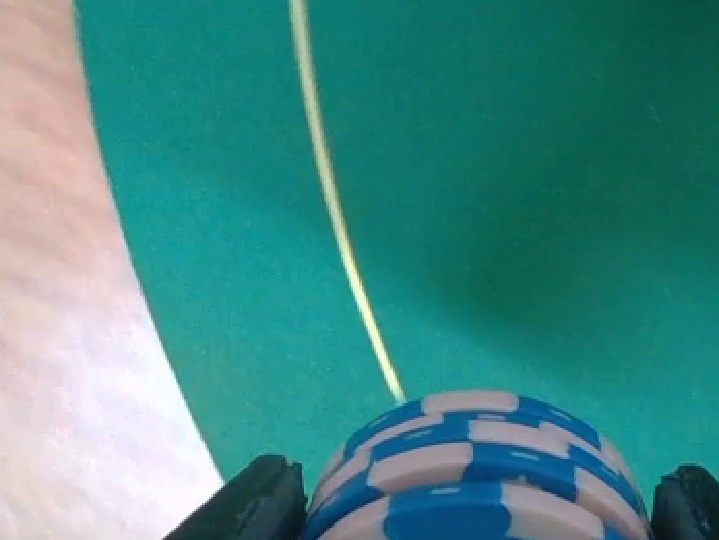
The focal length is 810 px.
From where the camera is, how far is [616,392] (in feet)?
0.439

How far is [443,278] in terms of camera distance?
0.440 feet

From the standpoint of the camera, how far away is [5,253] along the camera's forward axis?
149 millimetres

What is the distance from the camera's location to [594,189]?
4.92 inches

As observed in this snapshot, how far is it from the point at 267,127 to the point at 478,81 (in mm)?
35

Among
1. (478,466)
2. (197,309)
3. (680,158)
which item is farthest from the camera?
(197,309)

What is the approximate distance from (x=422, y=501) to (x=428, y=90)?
2.80 inches

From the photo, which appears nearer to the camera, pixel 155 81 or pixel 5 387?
pixel 155 81

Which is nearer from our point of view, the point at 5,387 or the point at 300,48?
the point at 300,48

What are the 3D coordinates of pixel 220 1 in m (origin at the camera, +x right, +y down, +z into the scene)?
(-0.022, -0.042, 0.128)

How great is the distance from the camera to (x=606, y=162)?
12.3 cm

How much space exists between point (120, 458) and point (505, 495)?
0.331 feet

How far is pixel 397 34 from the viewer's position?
0.124 meters

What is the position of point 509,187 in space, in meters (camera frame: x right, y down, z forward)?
(0.024, -0.013, 0.128)

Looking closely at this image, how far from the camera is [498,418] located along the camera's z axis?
0.274ft

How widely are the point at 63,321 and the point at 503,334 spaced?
3.04 inches

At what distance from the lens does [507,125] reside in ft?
0.409

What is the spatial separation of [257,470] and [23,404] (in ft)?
0.287

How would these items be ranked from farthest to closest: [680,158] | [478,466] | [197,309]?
[197,309] > [680,158] > [478,466]

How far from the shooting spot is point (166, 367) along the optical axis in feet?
0.492

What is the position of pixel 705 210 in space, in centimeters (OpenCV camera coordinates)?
(5.5, -0.9, 12.2)

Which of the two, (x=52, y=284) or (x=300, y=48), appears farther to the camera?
(x=52, y=284)

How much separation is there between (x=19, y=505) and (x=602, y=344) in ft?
0.369
